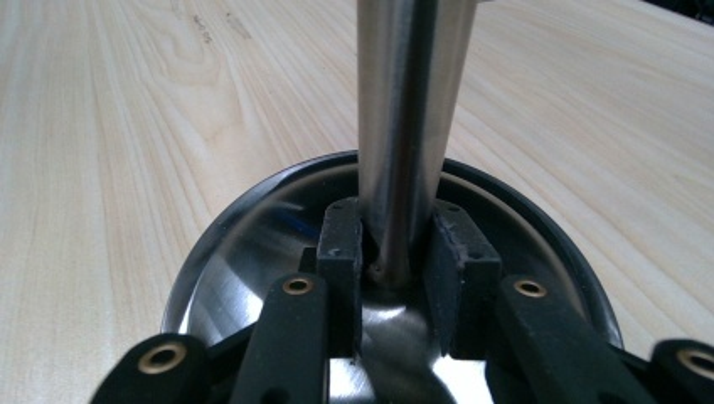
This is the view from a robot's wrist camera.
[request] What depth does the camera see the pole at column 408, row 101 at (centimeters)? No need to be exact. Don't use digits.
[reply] five centimetres
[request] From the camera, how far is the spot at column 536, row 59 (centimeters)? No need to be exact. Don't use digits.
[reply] twenty-four centimetres
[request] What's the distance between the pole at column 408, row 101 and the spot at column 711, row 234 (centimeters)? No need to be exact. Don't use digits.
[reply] seventeen centimetres
